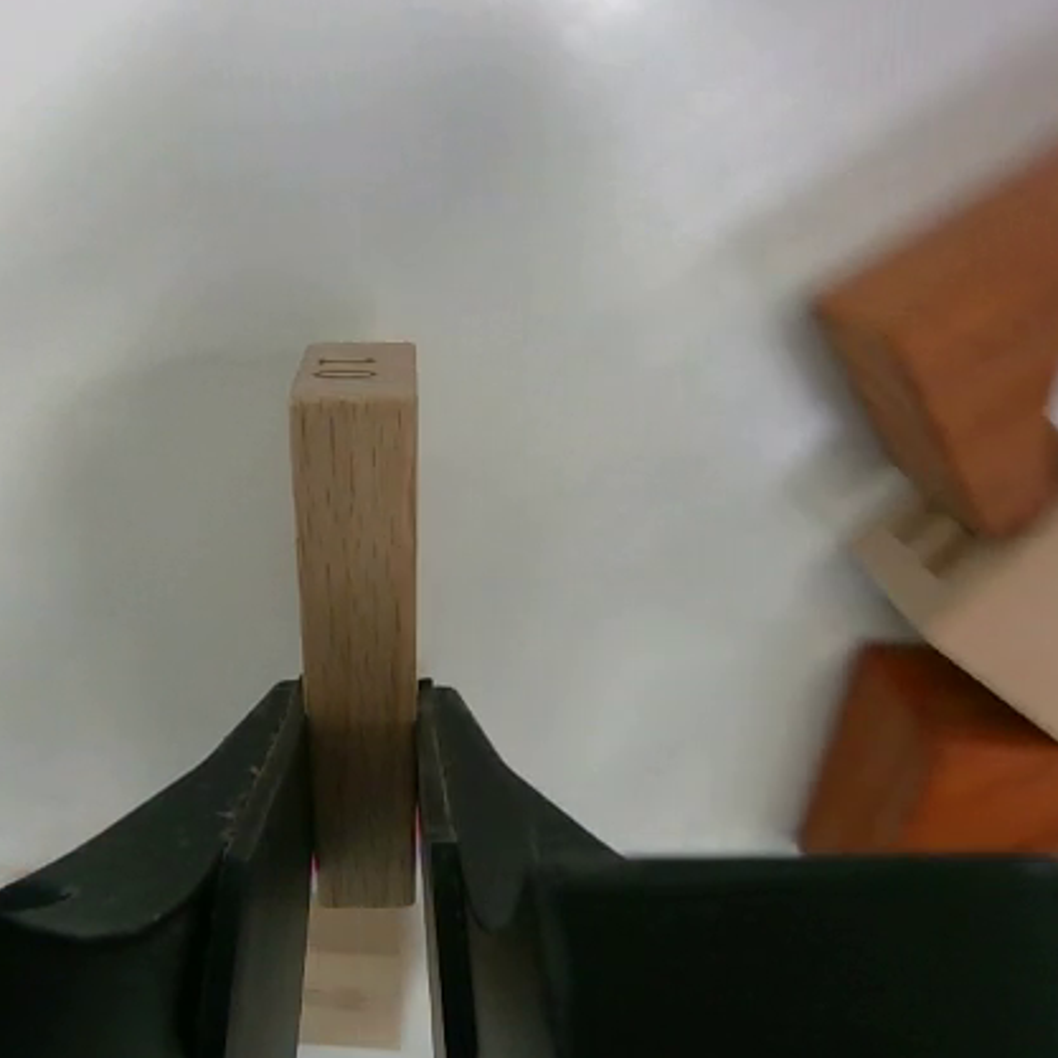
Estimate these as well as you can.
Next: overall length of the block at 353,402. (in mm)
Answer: 76 millimetres.
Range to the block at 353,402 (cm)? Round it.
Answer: 11 centimetres.
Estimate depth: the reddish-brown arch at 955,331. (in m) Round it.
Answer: 0.11 metres.
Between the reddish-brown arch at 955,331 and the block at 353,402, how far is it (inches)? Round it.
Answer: 3 inches.
